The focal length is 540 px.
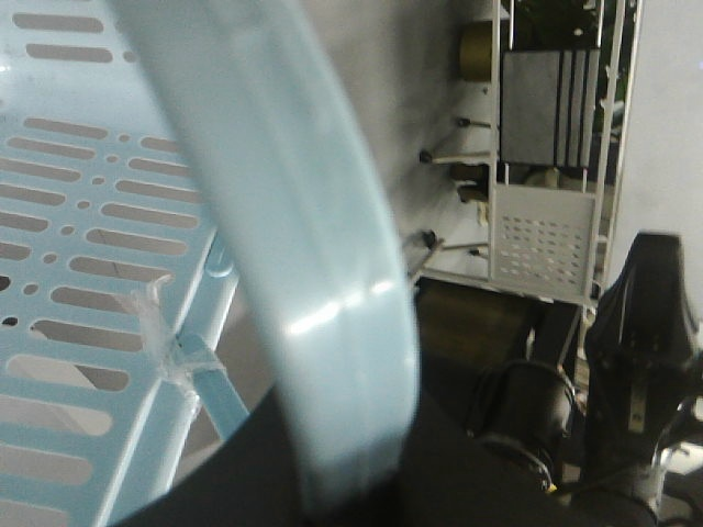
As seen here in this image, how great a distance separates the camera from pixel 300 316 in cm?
6.0

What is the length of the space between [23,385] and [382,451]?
8.48 inches

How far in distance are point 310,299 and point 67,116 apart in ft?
1.071

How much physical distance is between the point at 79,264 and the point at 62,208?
1.63 inches

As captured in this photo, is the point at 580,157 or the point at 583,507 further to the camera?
the point at 580,157

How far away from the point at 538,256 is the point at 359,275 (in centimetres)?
219.5

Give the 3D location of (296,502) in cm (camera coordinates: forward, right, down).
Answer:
(6.7, -0.5, 3.2)

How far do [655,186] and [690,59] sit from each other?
0.402m

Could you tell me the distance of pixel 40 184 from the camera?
30.2 cm

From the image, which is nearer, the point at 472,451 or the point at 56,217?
the point at 472,451

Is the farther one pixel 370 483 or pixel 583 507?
pixel 583 507

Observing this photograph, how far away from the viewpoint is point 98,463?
0.723 feet

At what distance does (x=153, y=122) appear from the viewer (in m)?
0.338

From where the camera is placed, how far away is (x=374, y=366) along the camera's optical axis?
0.213 ft

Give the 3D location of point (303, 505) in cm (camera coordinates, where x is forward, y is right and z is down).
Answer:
(6.9, -0.4, 3.3)

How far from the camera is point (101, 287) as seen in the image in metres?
0.264

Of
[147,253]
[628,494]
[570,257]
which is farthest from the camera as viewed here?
[570,257]

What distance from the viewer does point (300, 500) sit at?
6.8 centimetres

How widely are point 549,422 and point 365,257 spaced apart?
1.379 feet

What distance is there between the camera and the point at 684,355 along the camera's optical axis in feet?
1.010

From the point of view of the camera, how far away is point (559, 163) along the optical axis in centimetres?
189.3

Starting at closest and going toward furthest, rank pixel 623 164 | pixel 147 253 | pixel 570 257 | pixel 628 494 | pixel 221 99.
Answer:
pixel 221 99 → pixel 147 253 → pixel 628 494 → pixel 623 164 → pixel 570 257

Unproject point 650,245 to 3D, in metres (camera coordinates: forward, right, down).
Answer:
(0.303, 0.175, 0.001)
